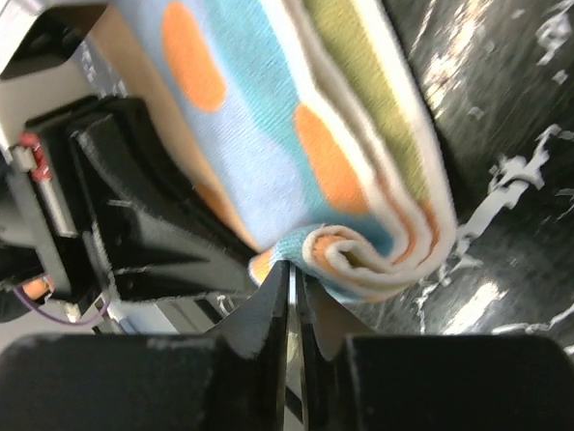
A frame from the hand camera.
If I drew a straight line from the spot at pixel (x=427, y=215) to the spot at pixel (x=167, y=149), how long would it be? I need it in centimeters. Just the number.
14.5
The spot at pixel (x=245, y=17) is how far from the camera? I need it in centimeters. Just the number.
12.5
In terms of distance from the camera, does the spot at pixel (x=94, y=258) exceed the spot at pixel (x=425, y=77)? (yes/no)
yes
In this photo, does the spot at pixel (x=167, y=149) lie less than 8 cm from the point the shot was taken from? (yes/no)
no
